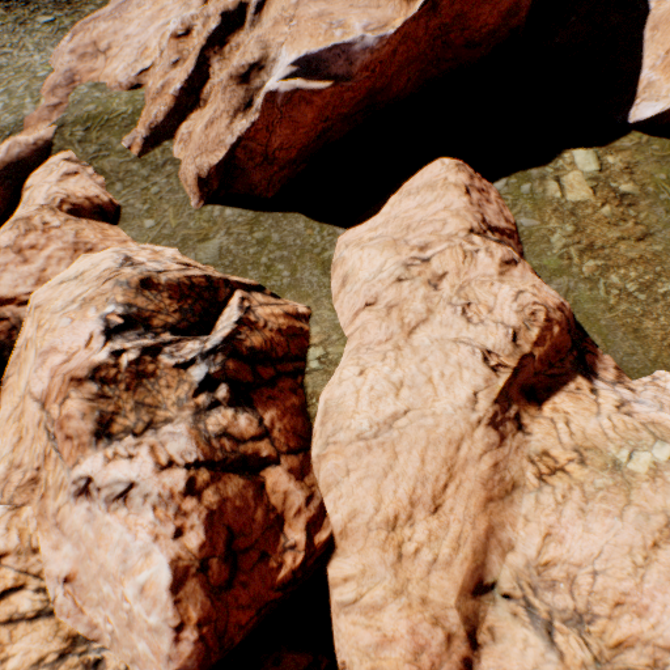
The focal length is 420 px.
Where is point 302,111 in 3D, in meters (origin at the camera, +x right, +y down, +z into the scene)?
(-1.67, -11.98, 22.88)

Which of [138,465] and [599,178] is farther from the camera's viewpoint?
[599,178]

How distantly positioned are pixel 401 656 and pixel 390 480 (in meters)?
4.98

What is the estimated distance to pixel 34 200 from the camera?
83.8ft

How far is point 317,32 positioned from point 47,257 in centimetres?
1886

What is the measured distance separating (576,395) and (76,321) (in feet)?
61.1

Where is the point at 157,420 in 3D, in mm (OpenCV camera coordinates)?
(-5877, 2873, 14211)

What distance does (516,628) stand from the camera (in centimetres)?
1206

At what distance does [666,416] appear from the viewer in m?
14.1

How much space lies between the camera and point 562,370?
15661 millimetres

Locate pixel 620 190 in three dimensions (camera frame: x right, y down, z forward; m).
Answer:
(15.97, -8.04, 22.75)

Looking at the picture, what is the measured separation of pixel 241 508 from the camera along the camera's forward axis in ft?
44.5

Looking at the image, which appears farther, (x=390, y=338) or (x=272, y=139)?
(x=272, y=139)

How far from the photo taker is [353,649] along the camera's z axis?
12.8m

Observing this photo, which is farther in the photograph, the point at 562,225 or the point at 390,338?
the point at 562,225

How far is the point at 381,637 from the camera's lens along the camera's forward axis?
12546mm

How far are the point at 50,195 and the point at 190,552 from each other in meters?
23.0

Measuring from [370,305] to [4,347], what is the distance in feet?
57.3

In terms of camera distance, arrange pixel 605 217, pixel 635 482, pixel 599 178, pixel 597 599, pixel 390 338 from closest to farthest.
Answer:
1. pixel 597 599
2. pixel 635 482
3. pixel 390 338
4. pixel 605 217
5. pixel 599 178

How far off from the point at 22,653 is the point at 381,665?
1052 cm

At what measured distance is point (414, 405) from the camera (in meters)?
15.4

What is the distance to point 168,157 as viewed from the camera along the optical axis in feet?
94.0

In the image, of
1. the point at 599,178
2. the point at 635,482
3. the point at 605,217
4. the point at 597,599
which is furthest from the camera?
the point at 599,178
